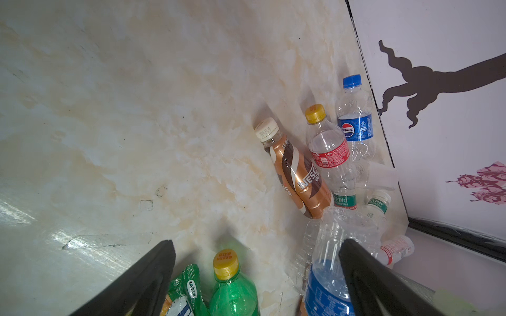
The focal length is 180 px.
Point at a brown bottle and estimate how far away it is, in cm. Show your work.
Pixel: (301, 181)
Edge pixels: (278, 177), (308, 158)
Size in pixels = sqrt((308 - 278)**2 + (177 - 158)**2) = 36 px
True size ~ 5.1 cm
Depth = focal length * true size / size in pixels = 180 * 5.1 / 36 = 25.5 cm
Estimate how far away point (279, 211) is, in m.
0.30
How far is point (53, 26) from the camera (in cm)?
14.3
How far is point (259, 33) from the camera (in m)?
0.25
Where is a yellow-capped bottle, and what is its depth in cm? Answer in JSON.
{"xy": [234, 301], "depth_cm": 21.1}
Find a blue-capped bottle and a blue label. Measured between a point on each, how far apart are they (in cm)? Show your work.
Blue-capped bottle: at (355, 107), depth ~ 33.2 cm
Blue label: at (357, 127), depth ~ 33.3 cm
Gap in the image plane ~ 3.6 cm
Depth gap = 33.3 - 33.2 = 0.1 cm
Distance = sqrt(gap in the image plane**2 + depth gap**2) = sqrt(3.6**2 + 0.1**2) = 3.6 cm
